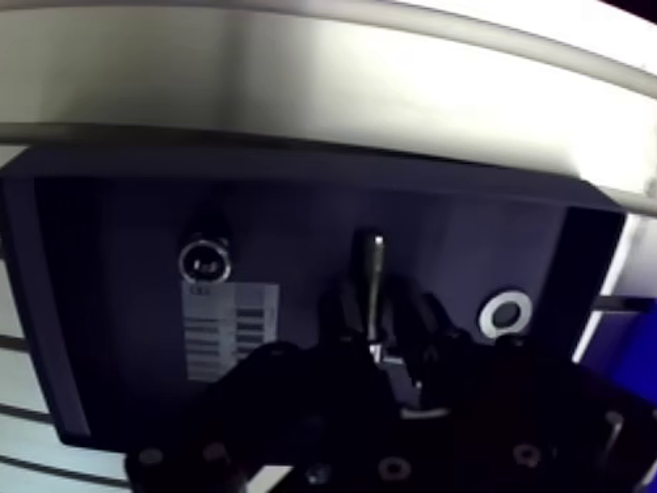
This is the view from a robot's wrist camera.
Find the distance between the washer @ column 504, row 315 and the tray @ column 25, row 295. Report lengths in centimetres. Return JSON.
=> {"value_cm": 18.1}
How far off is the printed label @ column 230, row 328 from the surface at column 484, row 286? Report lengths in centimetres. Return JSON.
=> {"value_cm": 10.0}
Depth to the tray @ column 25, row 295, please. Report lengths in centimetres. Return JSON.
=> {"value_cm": 14.8}
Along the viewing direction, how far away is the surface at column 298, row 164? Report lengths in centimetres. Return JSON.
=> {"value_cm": 14.6}
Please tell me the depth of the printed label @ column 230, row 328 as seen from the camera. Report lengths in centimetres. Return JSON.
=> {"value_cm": 19.0}
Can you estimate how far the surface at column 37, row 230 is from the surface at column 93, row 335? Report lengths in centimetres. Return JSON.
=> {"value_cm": 5.8}
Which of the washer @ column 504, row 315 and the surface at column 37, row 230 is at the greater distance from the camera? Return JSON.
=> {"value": "washer @ column 504, row 315"}
